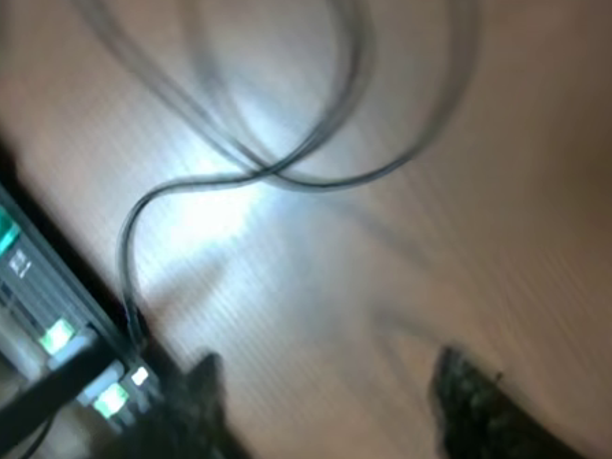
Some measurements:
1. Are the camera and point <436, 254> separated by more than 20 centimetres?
yep
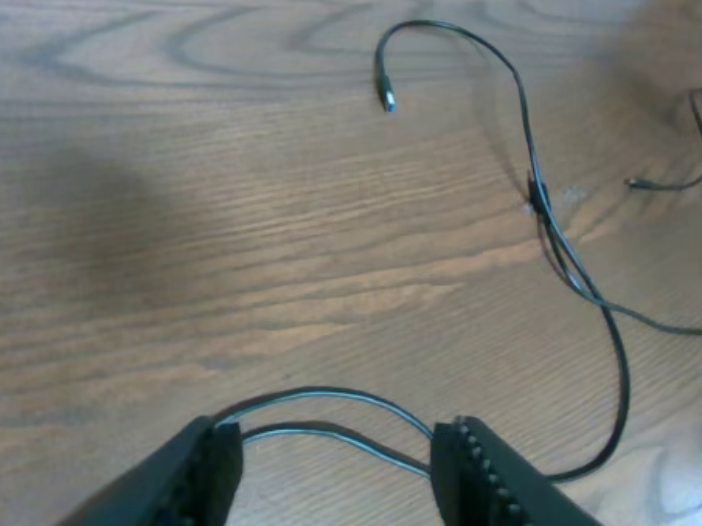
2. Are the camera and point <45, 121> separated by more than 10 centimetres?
yep
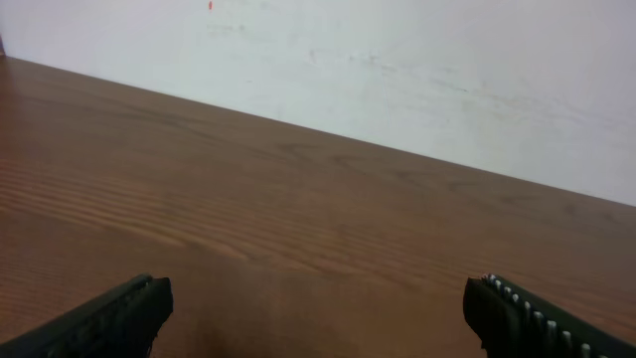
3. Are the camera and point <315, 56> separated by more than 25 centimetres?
yep
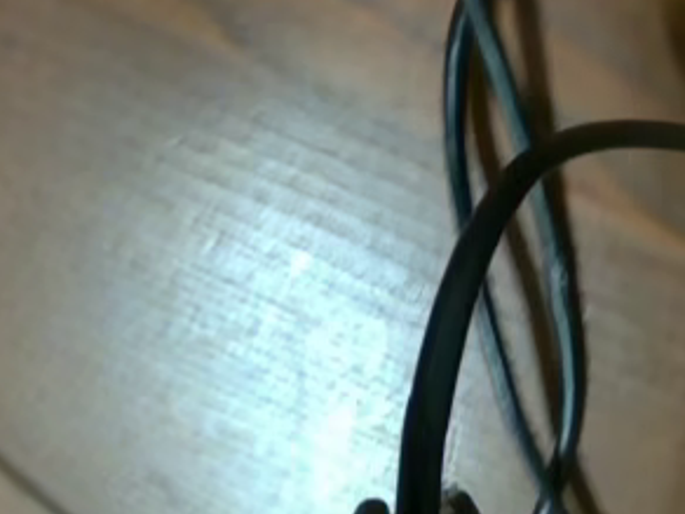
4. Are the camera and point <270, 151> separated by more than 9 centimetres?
yep
